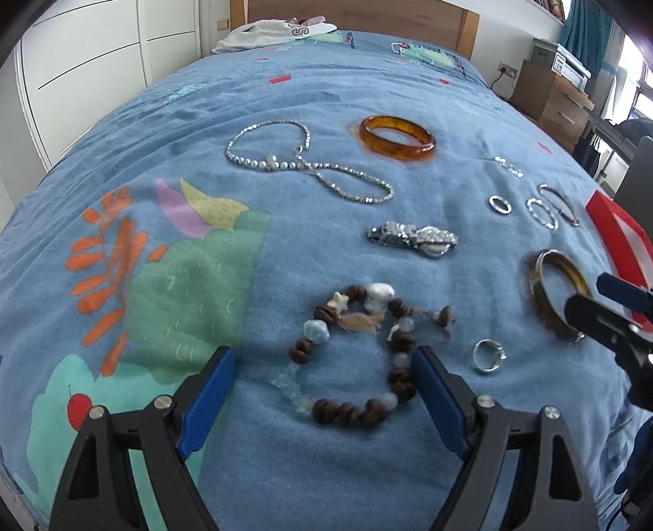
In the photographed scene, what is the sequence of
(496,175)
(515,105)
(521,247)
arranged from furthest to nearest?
(515,105)
(496,175)
(521,247)

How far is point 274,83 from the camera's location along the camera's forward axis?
0.32 metres

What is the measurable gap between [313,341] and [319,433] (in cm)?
4.0

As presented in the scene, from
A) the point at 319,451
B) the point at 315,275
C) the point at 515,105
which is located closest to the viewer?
the point at 319,451

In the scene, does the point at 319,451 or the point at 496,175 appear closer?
the point at 319,451

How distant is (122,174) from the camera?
0.18m

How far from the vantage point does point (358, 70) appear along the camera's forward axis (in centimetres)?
43.1

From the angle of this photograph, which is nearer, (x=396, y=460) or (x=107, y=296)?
(x=396, y=460)

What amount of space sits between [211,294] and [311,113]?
21.6cm

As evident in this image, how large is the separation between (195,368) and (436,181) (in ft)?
0.67

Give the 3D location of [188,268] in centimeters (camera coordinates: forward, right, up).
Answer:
(12.4, -7.3, -0.1)

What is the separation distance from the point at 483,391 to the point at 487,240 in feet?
0.34

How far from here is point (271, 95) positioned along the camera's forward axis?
0.27 m

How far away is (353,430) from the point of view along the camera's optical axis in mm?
87

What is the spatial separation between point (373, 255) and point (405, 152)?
4.58 inches

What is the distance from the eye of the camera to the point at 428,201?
0.561ft

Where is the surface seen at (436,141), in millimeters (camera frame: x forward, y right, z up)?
(228, 112, 129)

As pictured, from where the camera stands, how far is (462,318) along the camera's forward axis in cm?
12.2

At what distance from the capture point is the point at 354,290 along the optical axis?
12.4 cm

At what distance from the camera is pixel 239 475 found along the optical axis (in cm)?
7.2

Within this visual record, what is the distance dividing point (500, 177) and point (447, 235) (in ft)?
0.42

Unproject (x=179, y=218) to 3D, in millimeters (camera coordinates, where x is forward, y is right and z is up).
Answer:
(144, -93, 31)

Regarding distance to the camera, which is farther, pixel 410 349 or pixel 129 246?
pixel 129 246
